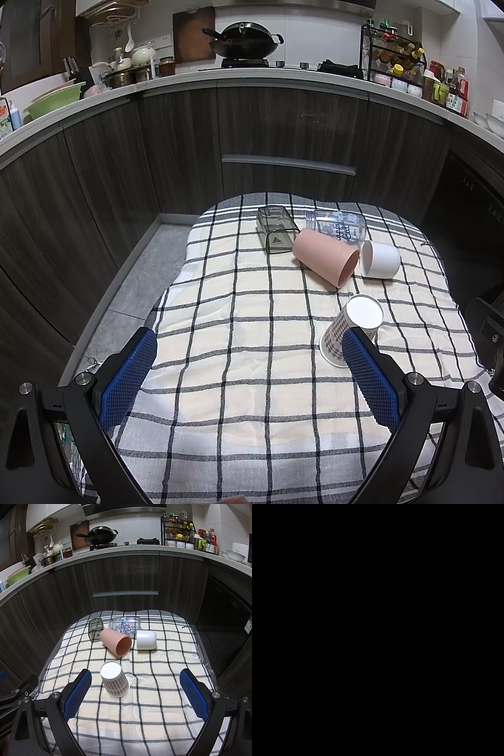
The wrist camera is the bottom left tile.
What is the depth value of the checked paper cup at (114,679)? Approximately 24.8 cm.
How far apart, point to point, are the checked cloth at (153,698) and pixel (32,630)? I get 98.5 cm.
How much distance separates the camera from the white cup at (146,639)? Approximately 38.1 cm.
